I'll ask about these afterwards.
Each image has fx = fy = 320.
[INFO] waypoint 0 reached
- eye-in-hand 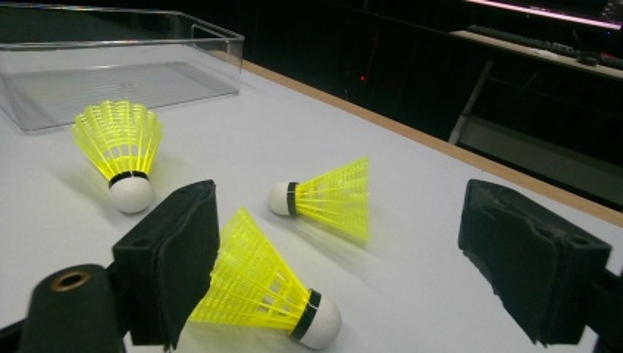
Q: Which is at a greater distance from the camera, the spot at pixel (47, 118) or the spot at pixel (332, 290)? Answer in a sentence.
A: Looking at the spot at pixel (47, 118) and the spot at pixel (332, 290), the one further back is the spot at pixel (47, 118).
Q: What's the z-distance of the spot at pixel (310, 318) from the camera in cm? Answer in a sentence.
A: Along the camera's viewing axis, the spot at pixel (310, 318) is 15.8cm out.
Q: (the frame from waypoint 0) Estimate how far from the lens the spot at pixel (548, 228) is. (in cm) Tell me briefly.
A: The depth of the spot at pixel (548, 228) is 6.6cm.
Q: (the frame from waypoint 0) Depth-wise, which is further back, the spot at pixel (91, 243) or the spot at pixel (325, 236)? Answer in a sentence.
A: Comparing the spot at pixel (325, 236) and the spot at pixel (91, 243), the more distant object is the spot at pixel (325, 236).
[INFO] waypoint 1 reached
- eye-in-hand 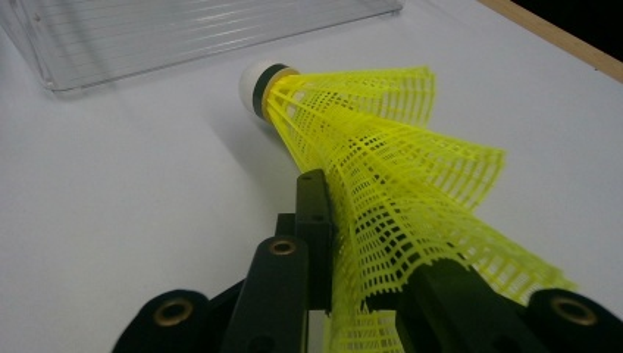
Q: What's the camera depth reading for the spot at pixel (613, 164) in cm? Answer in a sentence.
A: The distance from the camera to the spot at pixel (613, 164) is 19.2cm.
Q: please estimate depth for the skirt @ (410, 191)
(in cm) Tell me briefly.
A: The z-distance from the camera to the skirt @ (410, 191) is 7.9cm.
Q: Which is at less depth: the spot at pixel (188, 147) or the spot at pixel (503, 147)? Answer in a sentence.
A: Measured from the camera, the closer of the spot at pixel (188, 147) and the spot at pixel (503, 147) is the spot at pixel (188, 147).
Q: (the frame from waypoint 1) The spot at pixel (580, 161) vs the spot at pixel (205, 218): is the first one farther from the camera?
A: yes
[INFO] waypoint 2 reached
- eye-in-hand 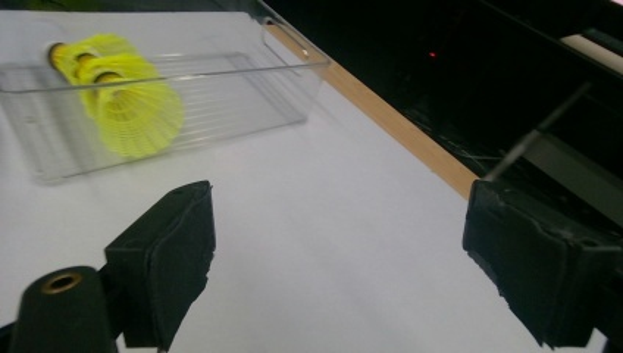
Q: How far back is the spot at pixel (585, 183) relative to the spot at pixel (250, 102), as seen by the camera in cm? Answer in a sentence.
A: In this image, the spot at pixel (585, 183) is behind the spot at pixel (250, 102) by roughly 106.7cm.
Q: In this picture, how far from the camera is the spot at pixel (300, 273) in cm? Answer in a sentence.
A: From the lens, the spot at pixel (300, 273) is about 24.0cm away.
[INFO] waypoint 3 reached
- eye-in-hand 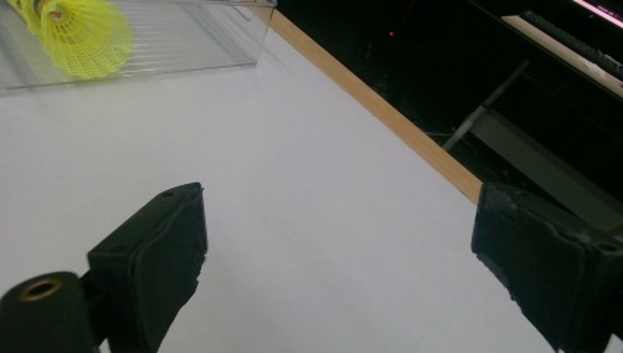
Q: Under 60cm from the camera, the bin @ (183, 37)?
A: yes
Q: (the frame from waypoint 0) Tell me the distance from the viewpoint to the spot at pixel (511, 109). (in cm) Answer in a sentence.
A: Along the camera's viewing axis, the spot at pixel (511, 109) is 148.6cm out.
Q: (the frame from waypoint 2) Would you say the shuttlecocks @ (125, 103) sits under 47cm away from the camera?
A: yes
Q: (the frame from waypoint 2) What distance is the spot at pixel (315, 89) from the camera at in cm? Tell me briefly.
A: The spot at pixel (315, 89) is at a depth of 33.2cm.
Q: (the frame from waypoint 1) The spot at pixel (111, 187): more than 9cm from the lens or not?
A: yes
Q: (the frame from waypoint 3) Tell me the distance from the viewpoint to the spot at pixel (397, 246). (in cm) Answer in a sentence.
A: Seen from the camera, the spot at pixel (397, 246) lies at a depth of 28.8cm.
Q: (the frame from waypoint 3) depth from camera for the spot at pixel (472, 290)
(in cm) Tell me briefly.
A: The spot at pixel (472, 290) is at a depth of 28.8cm.
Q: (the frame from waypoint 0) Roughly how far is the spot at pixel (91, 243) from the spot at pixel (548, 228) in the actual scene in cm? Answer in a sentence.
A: Measured in 3D, the distance from the spot at pixel (91, 243) to the spot at pixel (548, 228) is 23.7cm.
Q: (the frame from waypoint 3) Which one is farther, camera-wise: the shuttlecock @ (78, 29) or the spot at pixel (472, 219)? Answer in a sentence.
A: Checking the shuttlecock @ (78, 29) against the spot at pixel (472, 219), the farther from the camera turns out to be the spot at pixel (472, 219).
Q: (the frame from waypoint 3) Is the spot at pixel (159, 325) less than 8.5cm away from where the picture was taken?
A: yes
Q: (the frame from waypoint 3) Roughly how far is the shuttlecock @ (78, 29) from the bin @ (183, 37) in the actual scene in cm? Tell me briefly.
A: Between the shuttlecock @ (78, 29) and the bin @ (183, 37), the distance is 8.3cm.
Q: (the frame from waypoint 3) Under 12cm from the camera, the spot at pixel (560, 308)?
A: yes
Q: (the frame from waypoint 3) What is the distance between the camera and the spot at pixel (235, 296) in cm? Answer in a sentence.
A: Judging by eye, the spot at pixel (235, 296) is 20.5cm from the camera.
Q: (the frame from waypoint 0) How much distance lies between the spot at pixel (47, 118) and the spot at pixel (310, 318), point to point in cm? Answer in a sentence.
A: Going straight from the spot at pixel (47, 118) to the spot at pixel (310, 318) covers 30.7cm.
